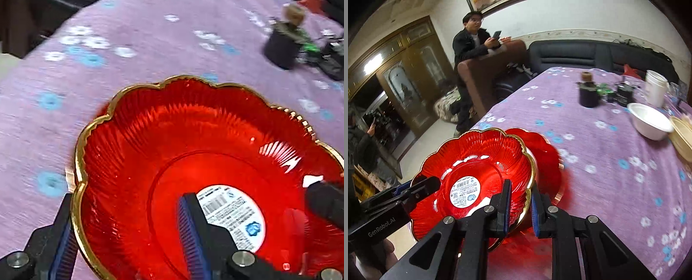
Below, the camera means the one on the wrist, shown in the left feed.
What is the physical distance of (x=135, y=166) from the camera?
0.488 ft

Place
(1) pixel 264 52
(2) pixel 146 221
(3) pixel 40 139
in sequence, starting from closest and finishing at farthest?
(2) pixel 146 221 < (3) pixel 40 139 < (1) pixel 264 52

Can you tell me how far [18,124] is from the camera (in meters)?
0.23

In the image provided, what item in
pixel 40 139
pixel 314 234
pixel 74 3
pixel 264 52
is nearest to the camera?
pixel 314 234

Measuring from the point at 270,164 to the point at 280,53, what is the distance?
0.29 meters

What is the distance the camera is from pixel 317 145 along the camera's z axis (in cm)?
18.1

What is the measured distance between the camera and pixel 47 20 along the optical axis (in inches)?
44.05

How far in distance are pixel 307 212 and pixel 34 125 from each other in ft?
0.72

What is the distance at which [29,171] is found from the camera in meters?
0.21

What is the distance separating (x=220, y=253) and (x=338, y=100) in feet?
1.45

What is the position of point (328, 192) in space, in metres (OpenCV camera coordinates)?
(0.093, 0.031, 0.159)

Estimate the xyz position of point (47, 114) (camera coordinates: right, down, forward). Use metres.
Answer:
(-0.109, -0.022, 0.246)

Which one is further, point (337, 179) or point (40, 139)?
point (40, 139)

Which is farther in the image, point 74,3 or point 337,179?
point 74,3

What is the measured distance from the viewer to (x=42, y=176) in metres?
0.21

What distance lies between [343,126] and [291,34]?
0.511 feet

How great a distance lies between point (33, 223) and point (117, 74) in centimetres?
17.6

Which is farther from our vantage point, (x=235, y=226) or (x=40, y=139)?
(x=40, y=139)

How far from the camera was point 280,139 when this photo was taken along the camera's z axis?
7.55 inches

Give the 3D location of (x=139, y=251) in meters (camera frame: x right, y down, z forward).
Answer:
(-0.013, 0.049, 0.125)

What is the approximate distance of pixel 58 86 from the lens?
26.9cm

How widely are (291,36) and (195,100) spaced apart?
0.994ft

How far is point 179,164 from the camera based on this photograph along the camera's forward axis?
16.4 centimetres
